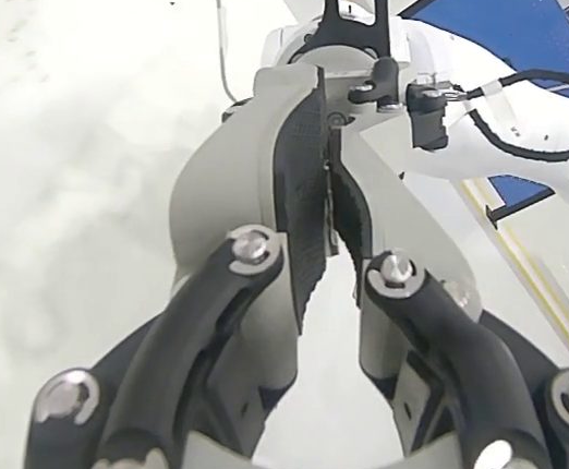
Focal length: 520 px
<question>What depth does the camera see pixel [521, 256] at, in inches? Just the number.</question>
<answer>154.4</answer>
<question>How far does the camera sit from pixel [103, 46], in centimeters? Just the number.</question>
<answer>38.3</answer>
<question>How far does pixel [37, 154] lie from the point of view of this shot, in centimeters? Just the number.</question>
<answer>31.3</answer>
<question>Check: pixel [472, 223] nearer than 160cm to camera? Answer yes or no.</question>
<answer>No.</answer>
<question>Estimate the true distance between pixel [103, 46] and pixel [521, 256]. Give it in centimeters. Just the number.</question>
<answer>405.3</answer>
